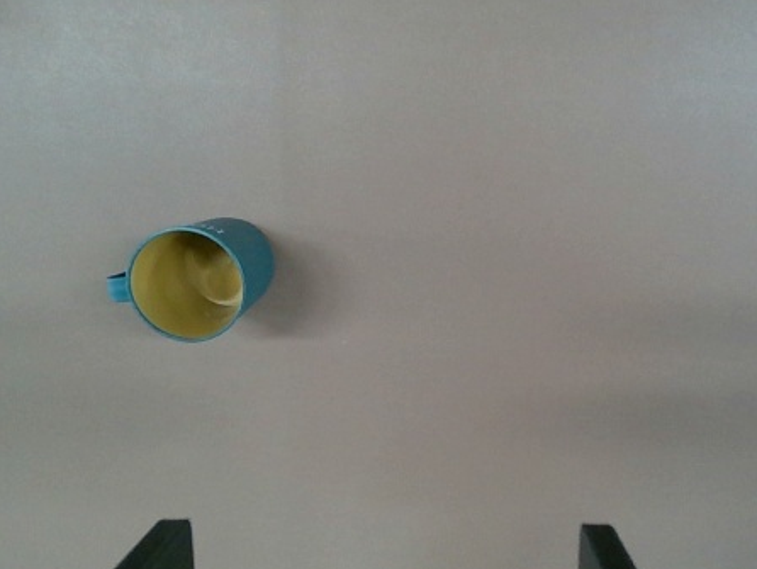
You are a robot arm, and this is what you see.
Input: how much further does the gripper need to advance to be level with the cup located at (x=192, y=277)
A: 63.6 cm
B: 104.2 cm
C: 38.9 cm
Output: C
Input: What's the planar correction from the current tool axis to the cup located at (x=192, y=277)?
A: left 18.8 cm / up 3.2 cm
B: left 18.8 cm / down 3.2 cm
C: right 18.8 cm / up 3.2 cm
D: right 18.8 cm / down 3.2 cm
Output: A
